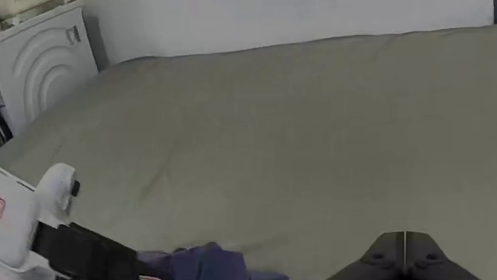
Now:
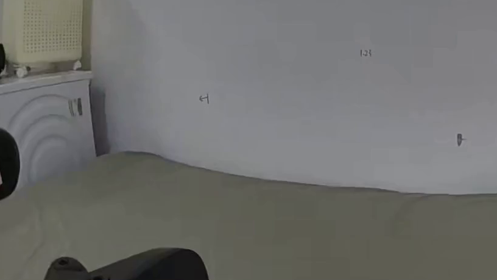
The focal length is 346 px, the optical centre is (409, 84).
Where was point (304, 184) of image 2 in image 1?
[294, 44]
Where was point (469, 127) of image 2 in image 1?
out of view
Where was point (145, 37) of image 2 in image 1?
out of view
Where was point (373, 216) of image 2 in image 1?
[358, 52]
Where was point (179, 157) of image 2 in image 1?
[176, 52]
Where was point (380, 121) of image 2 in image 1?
out of view
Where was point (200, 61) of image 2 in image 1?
out of view
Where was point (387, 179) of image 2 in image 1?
[371, 26]
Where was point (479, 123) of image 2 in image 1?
out of view
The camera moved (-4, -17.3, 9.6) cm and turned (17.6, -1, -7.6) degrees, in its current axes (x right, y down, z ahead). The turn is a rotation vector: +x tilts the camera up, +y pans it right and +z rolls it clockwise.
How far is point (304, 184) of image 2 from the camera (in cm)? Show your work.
In image 1: (294, 44)
Lens distortion: too large to triangulate
Estimated depth ≈ 117.0 cm
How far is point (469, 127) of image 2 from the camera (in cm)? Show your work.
In image 1: out of view, so can't triangulate
Estimated depth ≈ 119.4 cm
